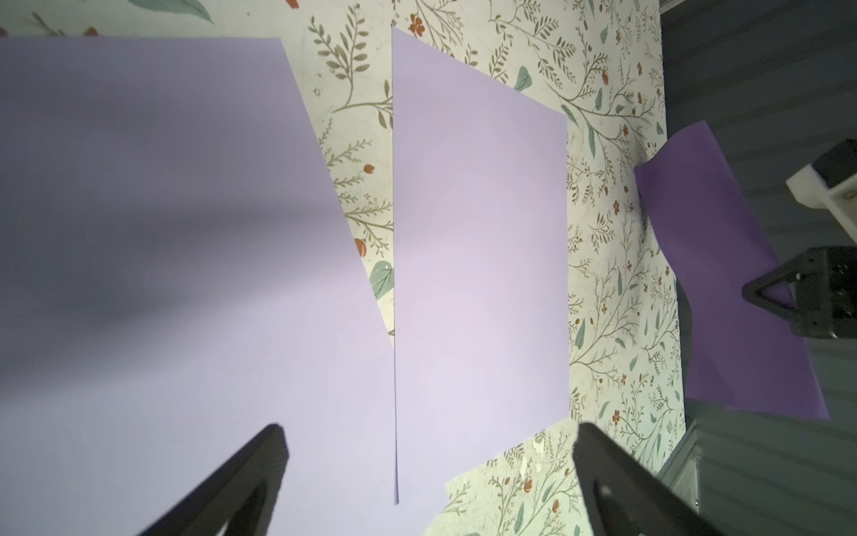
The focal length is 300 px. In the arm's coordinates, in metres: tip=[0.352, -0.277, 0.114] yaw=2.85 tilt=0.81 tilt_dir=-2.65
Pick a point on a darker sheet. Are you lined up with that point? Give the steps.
Darker sheet: at (724, 278)
Where the gripper would land if it went straight down: (327, 370)
Offset right in the picture: about 0.392 m
Offset up in the picture: about 0.053 m
Picture right, in the arm's axes = (cos(yaw), sin(yaw)) = (cos(2.85), sin(2.85)) = (-0.958, 0.287)
Picture up, in the arm's axes = (-sin(yaw), cos(yaw)) = (-0.287, -0.958)
Move = offset right * picture right + offset up * picture up = 0.392 * (-0.958, 0.287) + 0.053 * (-0.287, -0.958) = (-0.391, 0.062) m
Goal = tip + move = (0.352, -0.277) + (-0.391, 0.062) = (-0.039, -0.215) m
Distance to move = sqrt((-0.391)^2 + 0.062^2) = 0.396 m
Lined up (within 0.02 m)? 0.396 >= 0.02, so no
